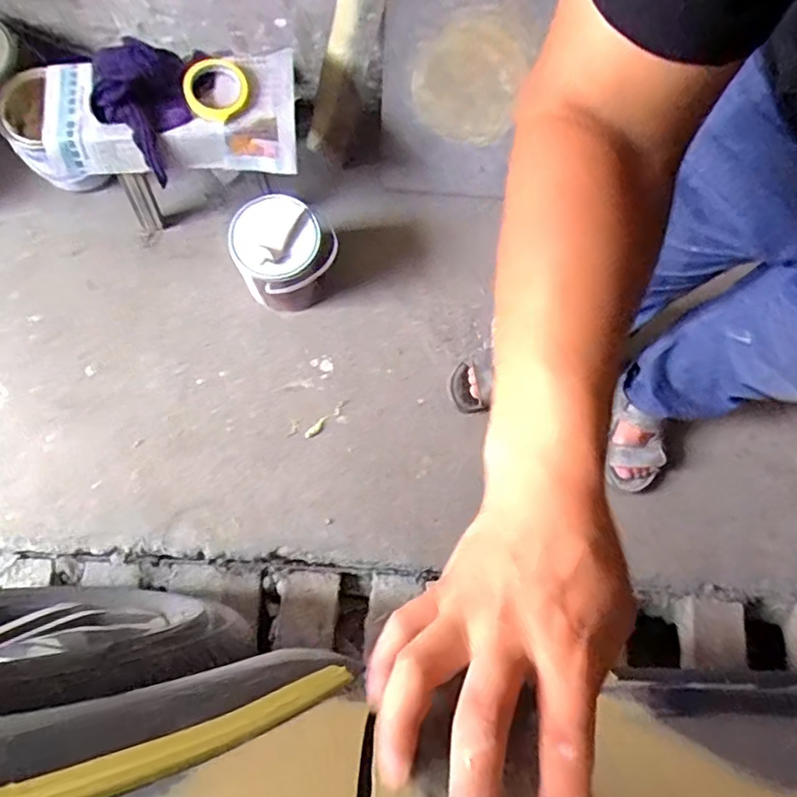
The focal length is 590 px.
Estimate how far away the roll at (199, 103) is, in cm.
94.8
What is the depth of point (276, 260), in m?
1.002
